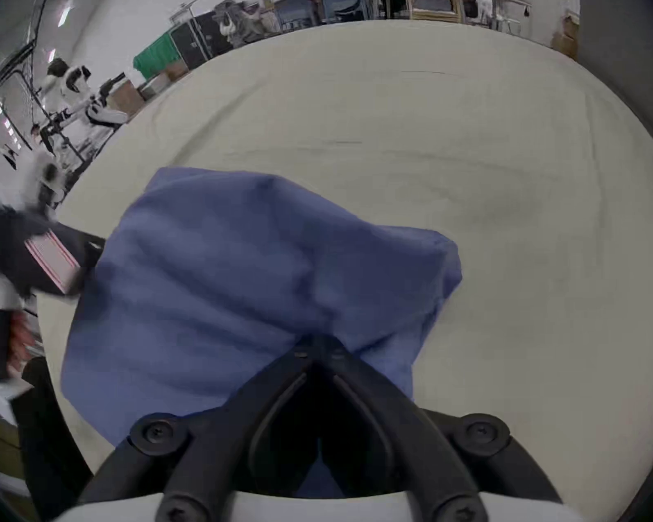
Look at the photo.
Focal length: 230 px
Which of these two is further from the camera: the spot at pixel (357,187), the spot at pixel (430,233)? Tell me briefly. the spot at pixel (357,187)
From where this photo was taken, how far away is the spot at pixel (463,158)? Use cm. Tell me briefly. 16.1 cm from the camera.
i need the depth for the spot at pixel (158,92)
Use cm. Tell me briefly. The camera is 430.9 cm from the spot at pixel (158,92).
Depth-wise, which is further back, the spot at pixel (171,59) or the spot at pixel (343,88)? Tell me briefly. The spot at pixel (171,59) lies farther out.
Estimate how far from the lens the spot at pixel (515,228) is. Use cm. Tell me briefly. It's about 12.4 cm away.
